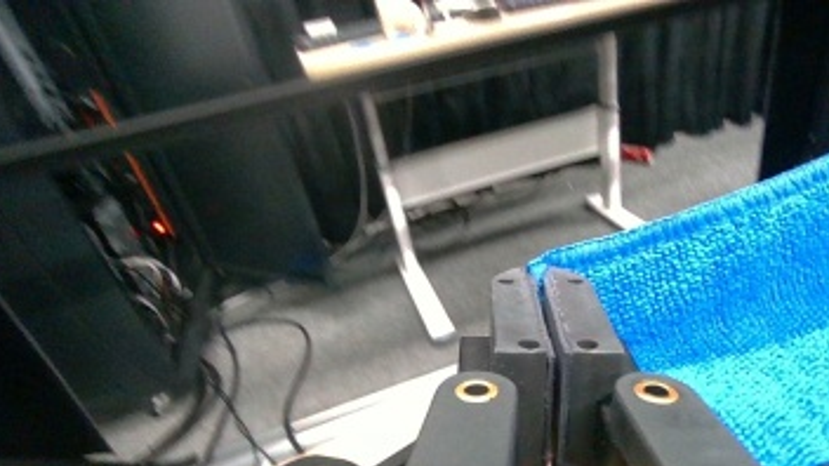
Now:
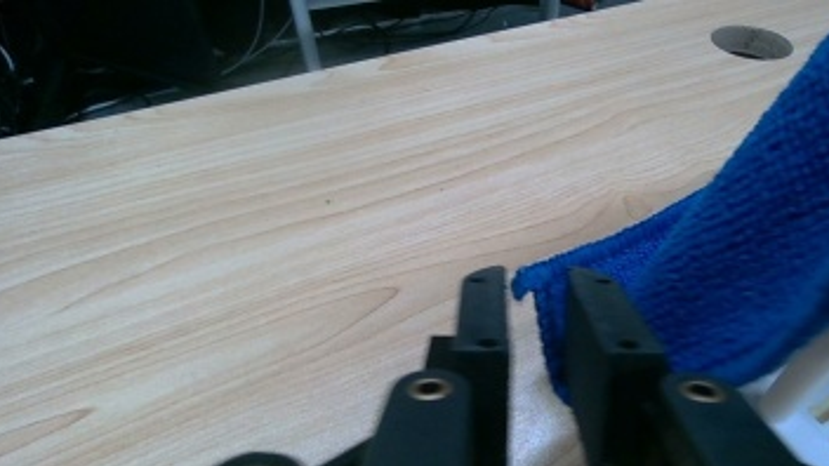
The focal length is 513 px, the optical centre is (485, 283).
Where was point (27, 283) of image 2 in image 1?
out of view
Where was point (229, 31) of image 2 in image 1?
[335, 225]
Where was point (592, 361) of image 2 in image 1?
on the gripper
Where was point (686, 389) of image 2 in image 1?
on the gripper
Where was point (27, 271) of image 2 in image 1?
out of view
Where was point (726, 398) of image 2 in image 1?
on the gripper
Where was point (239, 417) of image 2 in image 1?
out of view
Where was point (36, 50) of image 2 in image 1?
[191, 265]
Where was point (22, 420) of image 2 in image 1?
out of view
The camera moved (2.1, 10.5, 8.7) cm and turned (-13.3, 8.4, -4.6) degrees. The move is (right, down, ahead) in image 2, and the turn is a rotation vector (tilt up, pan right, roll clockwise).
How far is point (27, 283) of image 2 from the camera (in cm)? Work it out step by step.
Match in image 1: out of view, so can't triangulate
Depth ≈ 18.3 cm
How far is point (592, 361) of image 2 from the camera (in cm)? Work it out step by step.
Match in image 1: it moves with the camera, so can't triangulate
Depth ≈ 8.3 cm
